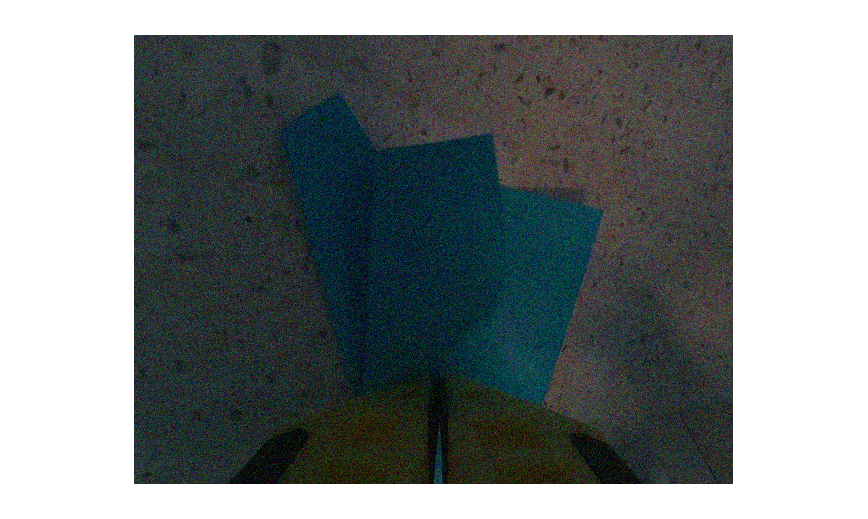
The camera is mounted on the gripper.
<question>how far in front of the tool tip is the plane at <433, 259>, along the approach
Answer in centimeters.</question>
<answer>0.5 centimeters</answer>
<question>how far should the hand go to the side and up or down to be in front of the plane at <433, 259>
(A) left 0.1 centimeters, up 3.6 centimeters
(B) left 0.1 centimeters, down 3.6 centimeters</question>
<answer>(A) left 0.1 centimeters, up 3.6 centimeters</answer>
